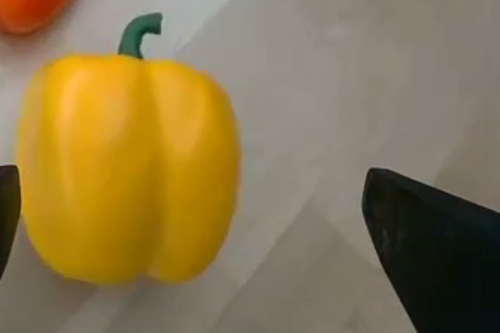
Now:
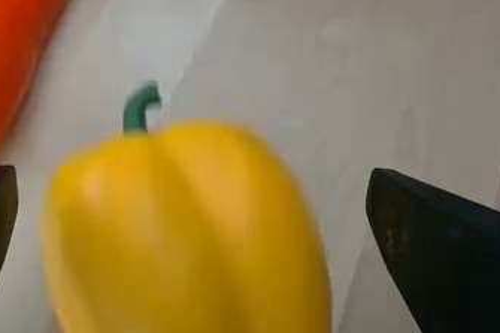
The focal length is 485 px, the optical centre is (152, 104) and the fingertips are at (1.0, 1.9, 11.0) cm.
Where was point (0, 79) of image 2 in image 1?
out of view
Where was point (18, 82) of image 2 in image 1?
out of view
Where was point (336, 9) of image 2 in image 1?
[344, 14]
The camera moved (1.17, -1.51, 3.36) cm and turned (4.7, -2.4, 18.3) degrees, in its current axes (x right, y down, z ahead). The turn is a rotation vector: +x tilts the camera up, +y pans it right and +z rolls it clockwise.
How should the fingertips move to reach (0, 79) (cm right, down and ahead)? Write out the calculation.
Same point in image 1: out of view, so can't triangulate
Estimated depth ≈ 17.2 cm
Right of the camera = (x − centre x) × depth ÷ focal length = (0 − 152) × 17.2 ÷ 485 = -5.4 cm
Down from the camera = (y − centre y) × depth ÷ focal length = (79 − 104) × 17.2 ÷ 485 = -0.9 cm
Offset = (right, down, depth) − fingertips = (-5.4, -0.9, 17.2) − (1.0, 1.9, 11.0) = (-6.4, -2.8, 6.2) cm
Would closing now pinch that exact spot? no
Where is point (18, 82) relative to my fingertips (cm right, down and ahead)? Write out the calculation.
Same point in image 1: out of view, so can't triangulate
Estimated depth ≈ 18.1 cm
Right of the camera = (x − centre x) × depth ÷ focal length = (18 − 152) × 18.1 ÷ 485 = -5.0 cm
Down from the camera = (y − centre y) × depth ÷ focal length = (82 − 104) × 18.1 ÷ 485 = -0.8 cm
Offset = (right, down, depth) − fingertips = (-5.0, -0.8, 18.1) − (1.0, 1.9, 11.0) = (-6.0, -2.7, 7.1) cm
Would closing now pinch that exact spot? no
